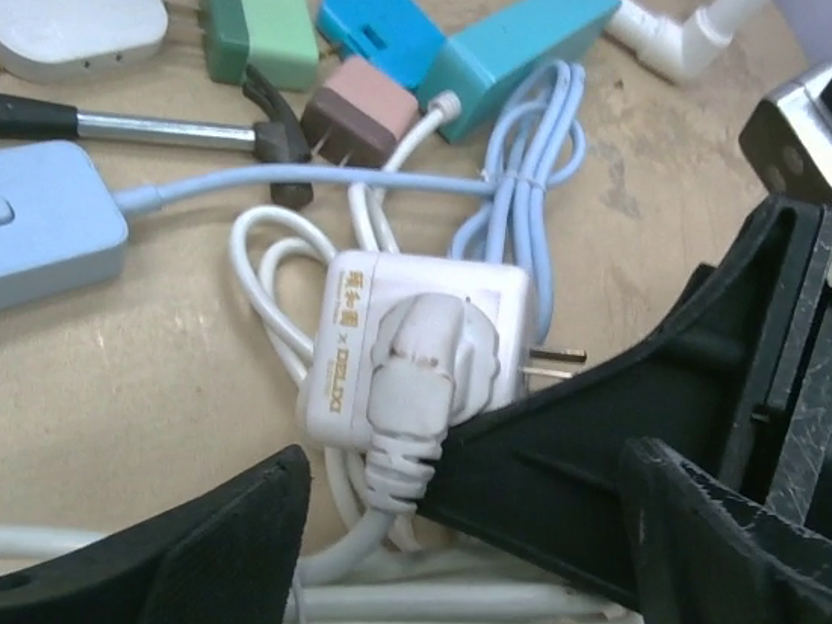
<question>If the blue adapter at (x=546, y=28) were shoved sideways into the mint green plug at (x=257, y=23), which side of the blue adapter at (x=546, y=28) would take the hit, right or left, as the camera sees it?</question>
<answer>Left.</answer>
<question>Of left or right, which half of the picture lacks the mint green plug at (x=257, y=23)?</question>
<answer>Right.</answer>
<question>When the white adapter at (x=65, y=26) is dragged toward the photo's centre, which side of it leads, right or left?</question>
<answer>Right.</answer>
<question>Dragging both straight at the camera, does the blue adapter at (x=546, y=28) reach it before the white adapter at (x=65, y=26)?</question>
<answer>No.</answer>
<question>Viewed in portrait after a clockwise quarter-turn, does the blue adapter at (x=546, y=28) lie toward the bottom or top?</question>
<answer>Bottom.</answer>
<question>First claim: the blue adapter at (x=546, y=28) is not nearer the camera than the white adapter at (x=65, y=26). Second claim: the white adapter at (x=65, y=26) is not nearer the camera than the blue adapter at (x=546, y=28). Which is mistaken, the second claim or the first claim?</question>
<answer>The second claim.</answer>
